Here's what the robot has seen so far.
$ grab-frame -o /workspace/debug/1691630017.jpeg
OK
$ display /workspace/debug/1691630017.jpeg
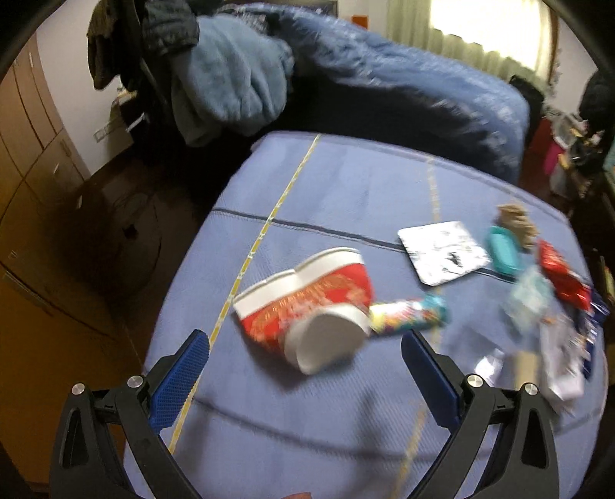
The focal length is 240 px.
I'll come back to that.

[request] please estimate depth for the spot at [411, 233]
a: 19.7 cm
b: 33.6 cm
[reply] a
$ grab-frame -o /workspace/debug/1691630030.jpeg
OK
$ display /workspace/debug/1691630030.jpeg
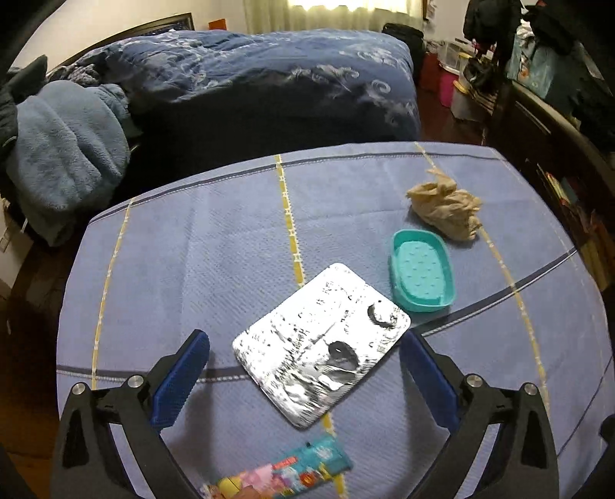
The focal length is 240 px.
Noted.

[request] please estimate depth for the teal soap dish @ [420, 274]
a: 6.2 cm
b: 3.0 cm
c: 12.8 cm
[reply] c
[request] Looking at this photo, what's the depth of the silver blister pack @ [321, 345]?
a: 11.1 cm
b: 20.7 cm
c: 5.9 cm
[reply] a
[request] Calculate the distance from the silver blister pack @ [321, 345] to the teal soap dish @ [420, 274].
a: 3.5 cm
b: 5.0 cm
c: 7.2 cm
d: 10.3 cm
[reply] c
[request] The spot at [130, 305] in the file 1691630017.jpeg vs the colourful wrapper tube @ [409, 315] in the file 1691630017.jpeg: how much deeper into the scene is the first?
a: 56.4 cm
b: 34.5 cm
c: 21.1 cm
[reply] a
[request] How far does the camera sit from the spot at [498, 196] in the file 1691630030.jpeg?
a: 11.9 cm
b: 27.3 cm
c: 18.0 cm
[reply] c
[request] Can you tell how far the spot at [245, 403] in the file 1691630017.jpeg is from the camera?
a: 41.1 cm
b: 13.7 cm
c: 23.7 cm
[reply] b
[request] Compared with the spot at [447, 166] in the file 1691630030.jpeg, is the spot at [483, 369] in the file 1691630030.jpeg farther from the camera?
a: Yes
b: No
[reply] b
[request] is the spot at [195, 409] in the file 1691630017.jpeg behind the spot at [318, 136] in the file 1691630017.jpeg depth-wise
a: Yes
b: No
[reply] b
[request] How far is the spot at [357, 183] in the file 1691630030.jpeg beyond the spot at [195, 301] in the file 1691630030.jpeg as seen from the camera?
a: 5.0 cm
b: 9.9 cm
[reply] a
